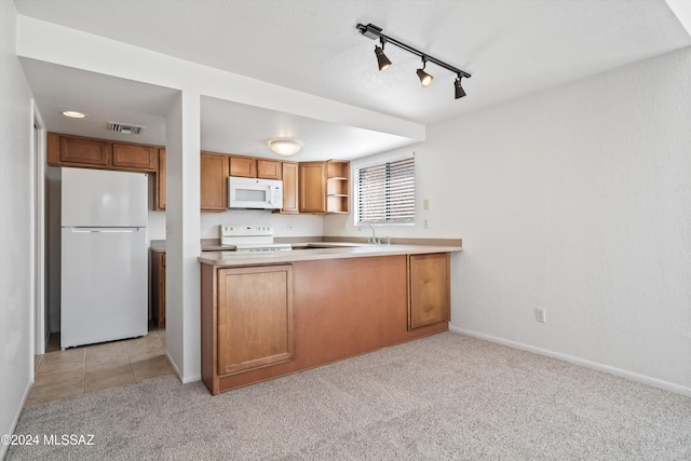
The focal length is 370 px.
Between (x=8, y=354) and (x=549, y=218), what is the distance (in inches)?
145

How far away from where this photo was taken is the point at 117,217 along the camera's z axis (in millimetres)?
3648

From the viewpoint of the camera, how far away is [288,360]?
268cm

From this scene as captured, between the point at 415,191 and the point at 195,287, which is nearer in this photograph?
the point at 195,287

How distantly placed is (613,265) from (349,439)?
7.47 ft

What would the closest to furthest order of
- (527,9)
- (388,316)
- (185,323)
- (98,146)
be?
(527,9), (185,323), (388,316), (98,146)

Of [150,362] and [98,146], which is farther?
[98,146]

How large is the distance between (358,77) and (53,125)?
2961 millimetres

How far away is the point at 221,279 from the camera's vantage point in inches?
93.7

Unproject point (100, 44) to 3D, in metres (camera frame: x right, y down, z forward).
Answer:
(-1.52, -1.15, 2.27)

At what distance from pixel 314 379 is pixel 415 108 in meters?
2.59

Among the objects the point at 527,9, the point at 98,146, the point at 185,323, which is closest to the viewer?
the point at 527,9

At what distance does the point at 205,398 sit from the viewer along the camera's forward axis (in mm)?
2322

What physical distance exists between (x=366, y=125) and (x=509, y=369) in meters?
2.48

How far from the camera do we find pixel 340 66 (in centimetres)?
264

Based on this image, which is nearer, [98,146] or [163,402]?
[163,402]

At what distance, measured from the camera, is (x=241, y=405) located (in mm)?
2240

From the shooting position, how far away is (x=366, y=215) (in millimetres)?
5121

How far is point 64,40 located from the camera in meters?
2.16

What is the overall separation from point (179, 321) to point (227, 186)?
2473 mm

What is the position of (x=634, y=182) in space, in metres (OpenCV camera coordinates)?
(2.04, -0.34, 2.58)

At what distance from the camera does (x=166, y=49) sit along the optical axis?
2406 mm

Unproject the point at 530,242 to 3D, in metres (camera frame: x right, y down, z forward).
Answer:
(1.62, 0.10, 3.19)
